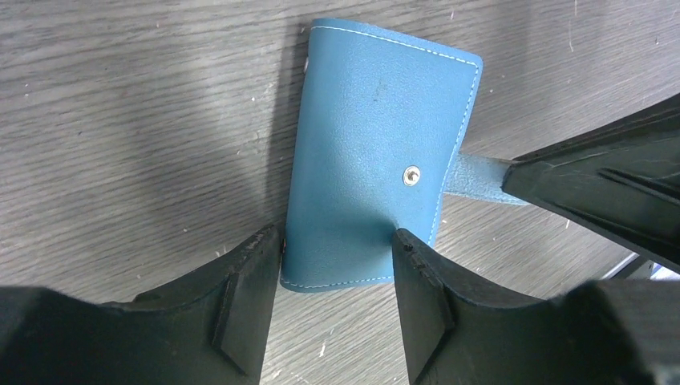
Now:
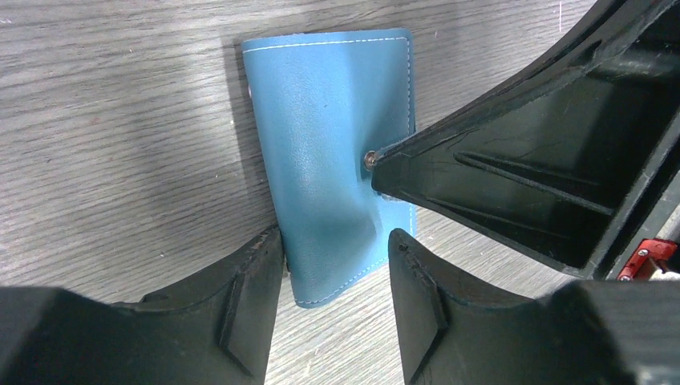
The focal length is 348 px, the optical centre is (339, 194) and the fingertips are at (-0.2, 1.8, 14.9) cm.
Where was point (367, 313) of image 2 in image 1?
[381, 294]
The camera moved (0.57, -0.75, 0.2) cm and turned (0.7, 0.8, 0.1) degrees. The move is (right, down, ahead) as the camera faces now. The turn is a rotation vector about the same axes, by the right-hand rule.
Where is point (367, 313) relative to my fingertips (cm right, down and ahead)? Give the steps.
In image 1: (381, 294)
Lens distortion: small
Without the rotation = (381, 294) rotated by (-0.7, -0.8, -0.1) degrees = (376, 298)
Shift in y = 298 - 313 = -15 px
Pixels from centre = 298 - 194 = 104 px
Depth = (focal length × move down - pixels from centre × move ahead) / shift = (348 × (-0.75) - 104 × 0.2) / (-15) = (-261 - 20.8) / (-15) = -281.8 / (-15) = 18.8 cm
Right of the camera = (x - centre x) × depth / focal length = (367 - 339) × 18.8 / 348 = 1.5 cm
Down from the camera = (y - centre y) × depth / focal length = (313 - 194) × 18.8 / 348 = 6.4 cm
Offset = (right, down, depth) - fingertips = (1.5, 6.4, 18.8) - (-0.2, 1.8, 14.9) = (1.7, 4.6, 3.9) cm
Between the fingers? no
